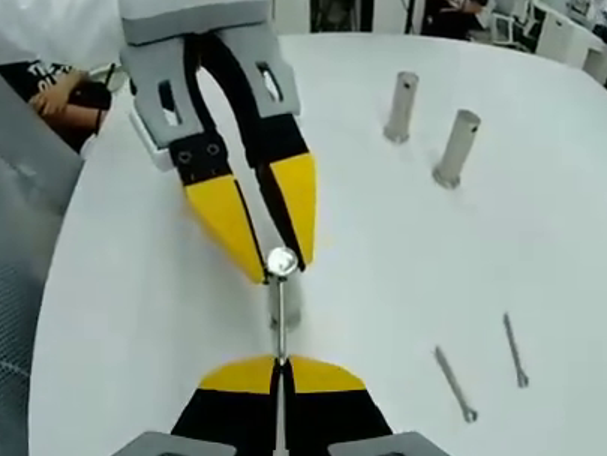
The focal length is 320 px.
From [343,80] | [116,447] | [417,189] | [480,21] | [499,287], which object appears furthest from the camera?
[480,21]

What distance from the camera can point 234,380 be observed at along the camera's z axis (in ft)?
0.287

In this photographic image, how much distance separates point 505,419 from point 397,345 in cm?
9.0

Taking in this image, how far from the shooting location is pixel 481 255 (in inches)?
8.25

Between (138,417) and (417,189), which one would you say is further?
(417,189)

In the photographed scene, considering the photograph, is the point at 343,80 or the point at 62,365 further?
the point at 343,80

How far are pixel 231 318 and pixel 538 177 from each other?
32.3 cm

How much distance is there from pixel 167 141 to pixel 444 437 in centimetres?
20.4

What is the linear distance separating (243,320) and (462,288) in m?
0.143

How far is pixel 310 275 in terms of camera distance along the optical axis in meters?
0.199

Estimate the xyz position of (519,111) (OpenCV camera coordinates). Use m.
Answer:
(0.307, -0.156, 0.351)

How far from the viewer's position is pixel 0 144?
0.176m

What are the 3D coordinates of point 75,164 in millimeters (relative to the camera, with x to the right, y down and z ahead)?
(-232, -65, 262)

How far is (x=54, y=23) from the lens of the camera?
145 mm

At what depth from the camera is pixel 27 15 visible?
0.132 m

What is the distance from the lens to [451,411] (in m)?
0.145

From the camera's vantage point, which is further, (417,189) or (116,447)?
(417,189)

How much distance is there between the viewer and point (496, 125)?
321 mm

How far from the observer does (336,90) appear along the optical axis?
344 mm

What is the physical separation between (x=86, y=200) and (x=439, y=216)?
0.297 meters

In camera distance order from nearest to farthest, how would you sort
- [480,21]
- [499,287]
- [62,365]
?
[62,365]
[499,287]
[480,21]

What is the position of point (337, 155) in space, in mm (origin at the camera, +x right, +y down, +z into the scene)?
(31, -63, 271)

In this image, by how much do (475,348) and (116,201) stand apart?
290 mm
